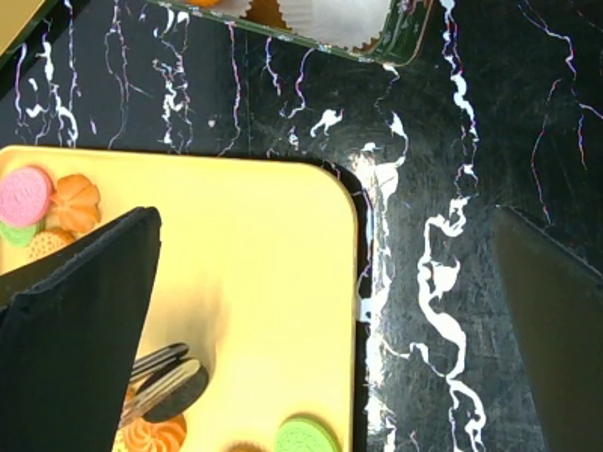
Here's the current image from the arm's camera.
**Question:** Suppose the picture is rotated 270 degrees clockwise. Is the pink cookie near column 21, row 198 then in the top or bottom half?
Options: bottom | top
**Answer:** bottom

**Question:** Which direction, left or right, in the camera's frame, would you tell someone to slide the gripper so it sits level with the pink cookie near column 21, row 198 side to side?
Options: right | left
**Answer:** left

